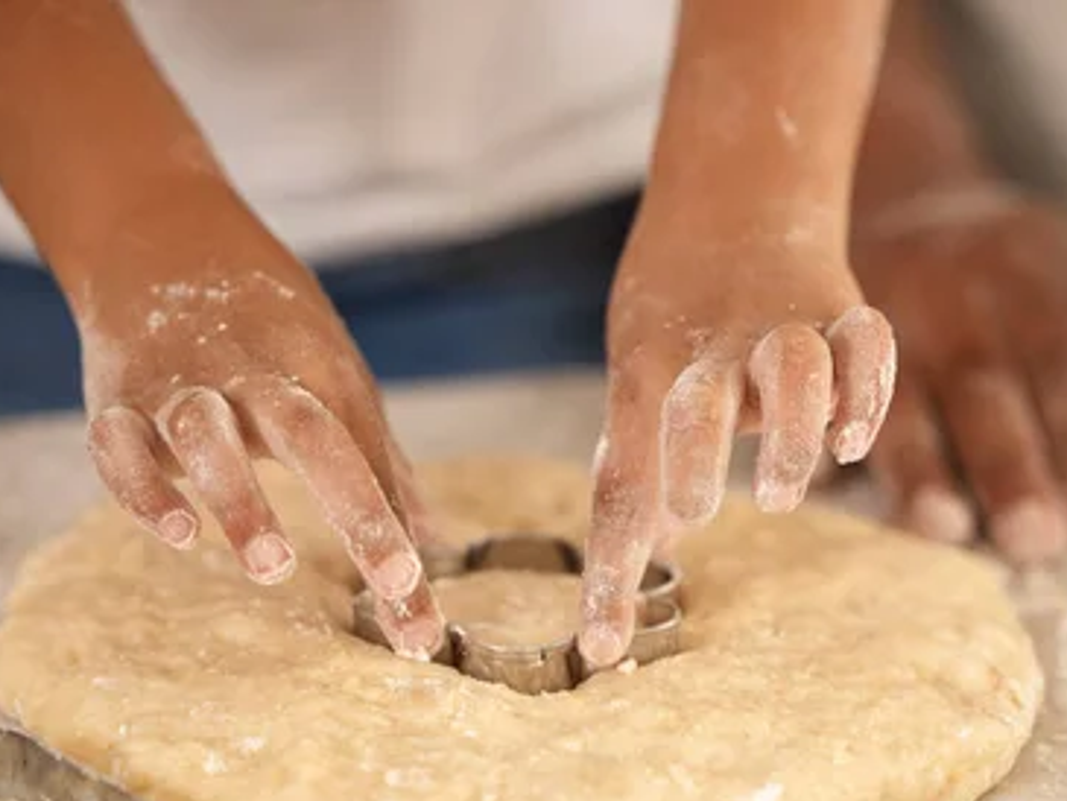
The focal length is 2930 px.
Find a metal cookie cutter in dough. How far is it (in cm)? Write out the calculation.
Pixel: (542, 656)
Edge pixels: (352, 612), (679, 618)
Size in the image = sqrt((679 - 352)^2 + (618 - 612)^2) = 327 px
Real size: about 7.8 cm
Distance from the camera = focal length * real size / size in the image = 2930 * 7.8 / 327 = 69.9 cm
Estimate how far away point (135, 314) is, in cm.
69.7
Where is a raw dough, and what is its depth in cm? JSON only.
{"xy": [515, 776], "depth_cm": 63.3}
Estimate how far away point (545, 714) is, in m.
0.659
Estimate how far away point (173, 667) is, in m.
0.681
